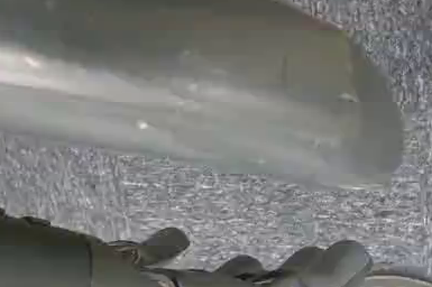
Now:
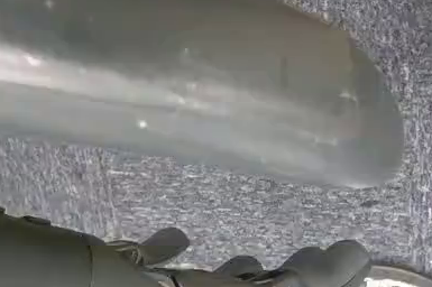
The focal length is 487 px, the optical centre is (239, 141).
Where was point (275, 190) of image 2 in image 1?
[289, 200]
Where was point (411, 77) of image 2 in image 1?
[425, 88]
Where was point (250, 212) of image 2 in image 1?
[264, 222]
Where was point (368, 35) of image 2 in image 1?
[382, 46]
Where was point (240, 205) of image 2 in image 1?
[254, 216]
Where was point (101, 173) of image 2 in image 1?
[114, 183]
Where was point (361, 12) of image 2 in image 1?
[375, 24]
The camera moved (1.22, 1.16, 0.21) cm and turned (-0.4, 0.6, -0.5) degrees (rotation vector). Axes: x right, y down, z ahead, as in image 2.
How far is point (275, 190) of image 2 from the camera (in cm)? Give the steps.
Same point in image 1: (289, 200)
Lens distortion: small
Without the rotation = (289, 200) rotated by (0.4, -0.6, 0.5) degrees = (283, 197)
Disparity in x = 283 - 275 = 8 px, too small to triangulate
Estimated depth ≈ 71.3 cm
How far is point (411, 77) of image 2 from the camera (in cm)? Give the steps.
Same point in image 1: (425, 88)
Lens distortion: small
Without the rotation = (425, 88) rotated by (0.4, -0.6, 0.5) degrees = (420, 86)
Disparity in x = 420 - 411 = 9 px, too small to triangulate
Estimated depth ≈ 59.8 cm
